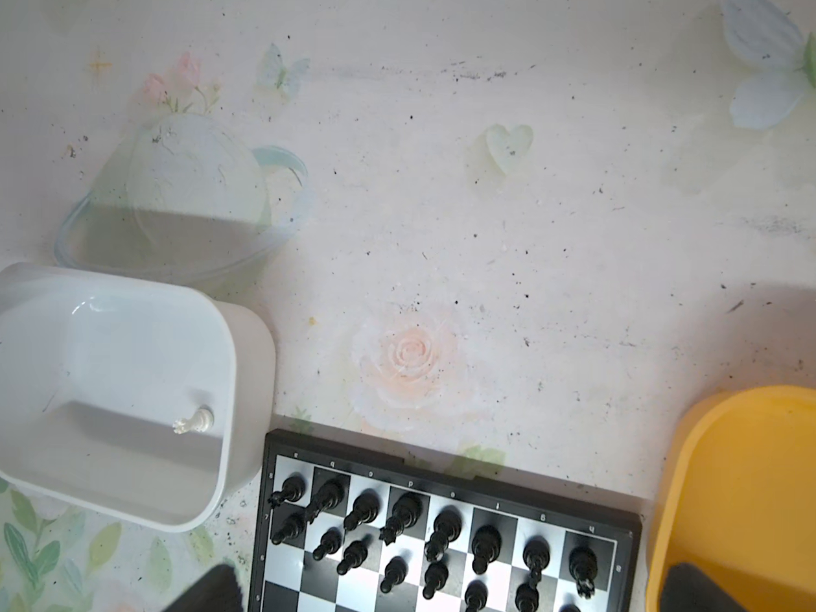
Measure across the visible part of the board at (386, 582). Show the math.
Physical size ≈ 28.2 cm
Edge pixels: (253, 567), (628, 610)
Size in pixels = √((628 - 253)² + (610 - 567)²) = 377 px
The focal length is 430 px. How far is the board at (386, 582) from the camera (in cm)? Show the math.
Distance from the camera = focal length × physical size / size in pixels = 430 × 28.2 / 377 = 32.2 cm
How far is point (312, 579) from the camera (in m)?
0.339
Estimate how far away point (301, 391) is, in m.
0.356
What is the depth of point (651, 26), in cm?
28.8
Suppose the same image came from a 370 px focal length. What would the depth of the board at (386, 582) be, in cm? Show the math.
Distance from the camera = focal length × physical size / size in pixels = 370 × 28.2 / 377 = 27.7 cm
